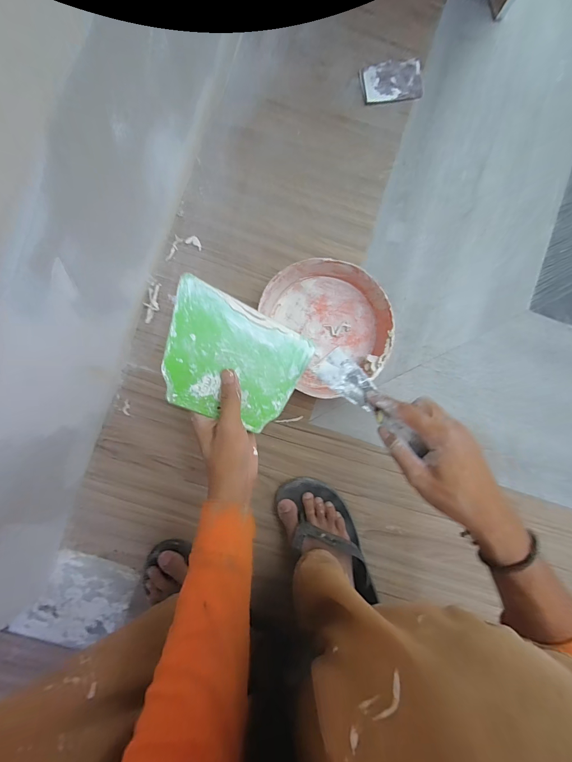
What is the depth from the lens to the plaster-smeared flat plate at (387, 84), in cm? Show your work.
Edges: (360, 81), (422, 81)
Physical size across the line of sight ≈ 10.5 cm
Size in the image = 422 - 360 = 62 px
Focal length ≈ 320 px
Depth = focal length * physical size / size in the image = 320 * 10.5 / 62 = 54.2 cm
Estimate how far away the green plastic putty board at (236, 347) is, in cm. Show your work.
Edges: (176, 294), (308, 367)
Physical size across the line of sight ≈ 16.6 cm
Size in the image = sqrt((308 - 176)^2 + (367 - 294)^2) = 151 px
Depth = focal length * physical size / size in the image = 320 * 16.6 / 151 = 35.2 cm
